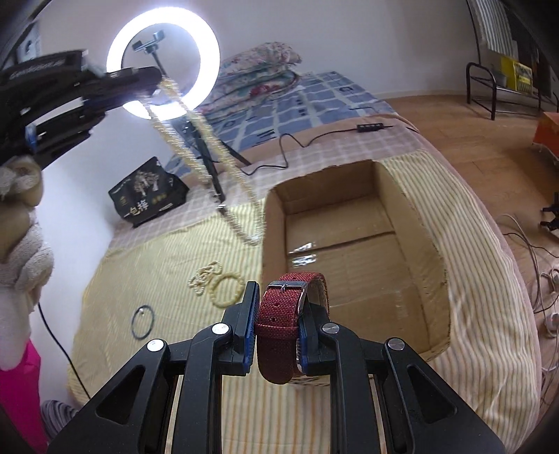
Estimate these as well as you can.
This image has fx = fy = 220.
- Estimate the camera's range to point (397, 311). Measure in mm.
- 191 mm.
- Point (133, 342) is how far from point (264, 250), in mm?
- 318 mm.
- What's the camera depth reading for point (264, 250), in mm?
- 244 mm.
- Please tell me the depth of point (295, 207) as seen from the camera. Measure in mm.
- 335 mm.
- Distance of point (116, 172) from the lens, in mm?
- 664 mm.
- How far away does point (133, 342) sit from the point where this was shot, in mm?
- 299 mm.
